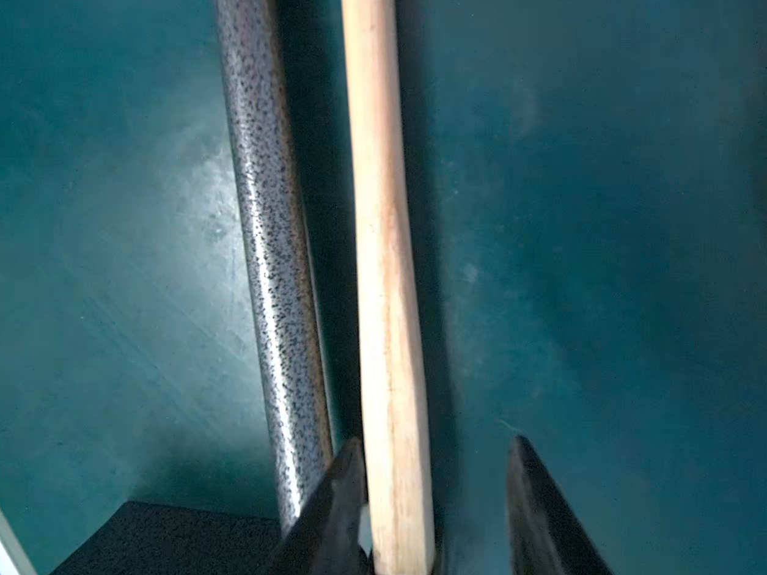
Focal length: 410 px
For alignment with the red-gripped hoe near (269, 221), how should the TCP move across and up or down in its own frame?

left 6 cm, up 3 cm

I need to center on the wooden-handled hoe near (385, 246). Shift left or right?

left

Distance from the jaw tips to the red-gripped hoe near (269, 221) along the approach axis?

approximately 8 cm

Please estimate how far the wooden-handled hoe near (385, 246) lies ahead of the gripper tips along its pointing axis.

approximately 7 cm

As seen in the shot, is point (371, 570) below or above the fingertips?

below

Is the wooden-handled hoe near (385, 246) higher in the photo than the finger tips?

yes

